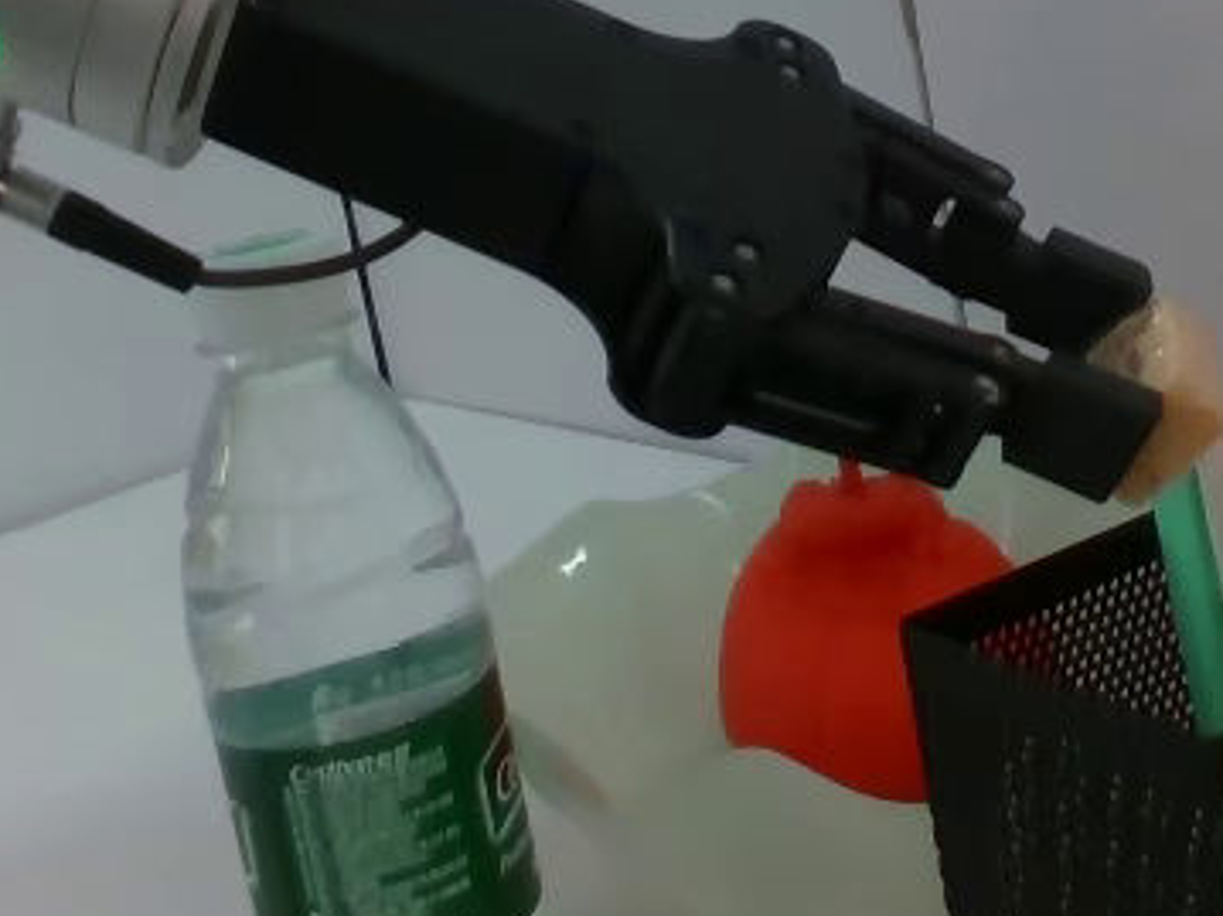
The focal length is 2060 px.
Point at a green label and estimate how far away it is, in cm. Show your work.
Location: (386, 846)
Opposite edges: (246, 870), (527, 814)
Size in the image = sqrt((527 - 246)^2 + (870 - 814)^2) = 287 px
Real size: about 5.7 cm
Distance = focal length * real size / size in the image = 2060 * 5.7 / 287 = 40.9 cm
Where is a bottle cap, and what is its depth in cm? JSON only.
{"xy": [243, 318], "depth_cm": 40.4}
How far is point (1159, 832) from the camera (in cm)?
29.3
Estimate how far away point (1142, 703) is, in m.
0.365
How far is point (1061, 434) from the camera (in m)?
0.331
